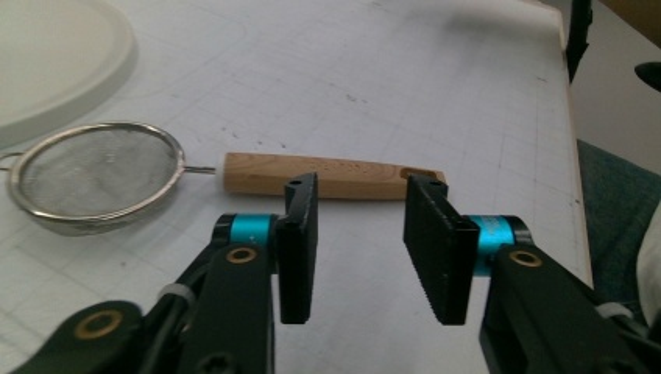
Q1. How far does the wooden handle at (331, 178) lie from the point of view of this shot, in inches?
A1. About 6.7 in.

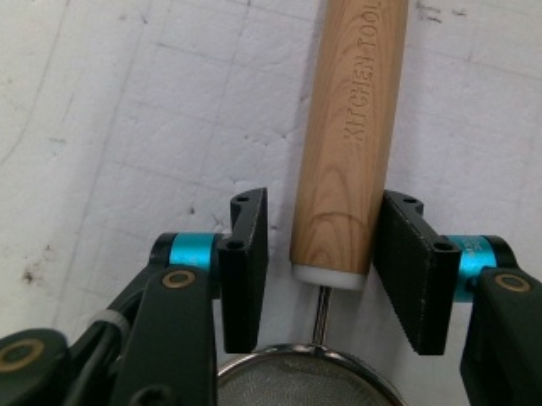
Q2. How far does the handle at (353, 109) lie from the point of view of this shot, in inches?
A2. About 3.7 in.

